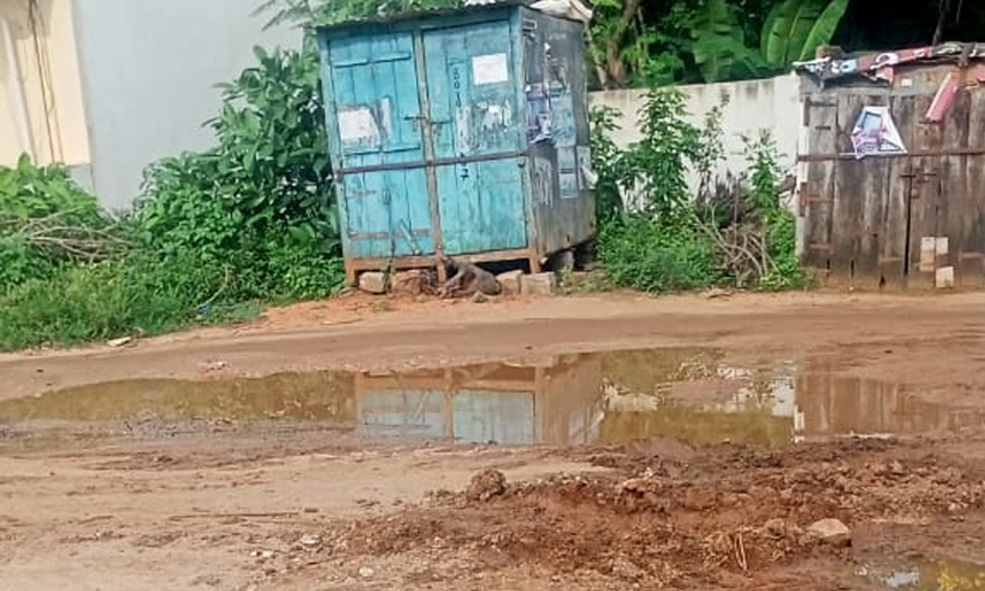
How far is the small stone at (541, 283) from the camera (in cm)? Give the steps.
Opposite edges: (520, 283), (557, 283)
Actual size ≈ 34.6 cm
Apparent size = 557 − 520 = 37 px
Focal length ≈ 1170 px
Distance = focal length × actual size ÷ apparent size = 1170 × 34.6 ÷ 37 = 1094.1 cm
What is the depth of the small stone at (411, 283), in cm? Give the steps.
Opposite edges: (389, 281), (431, 281)
Actual size ≈ 40.1 cm
Apparent size = 431 − 389 = 42 px
Distance = focal length × actual size ÷ apparent size = 1170 × 40.1 ÷ 42 = 1117.1 cm
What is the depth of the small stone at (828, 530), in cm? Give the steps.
Opposite edges: (806, 527), (851, 535)
Actual size ≈ 16.9 cm
Apparent size = √((851 − 806)² + (535 − 527)²) = 46 px
Distance = focal length × actual size ÷ apparent size = 1170 × 16.9 ÷ 46 = 429.8 cm
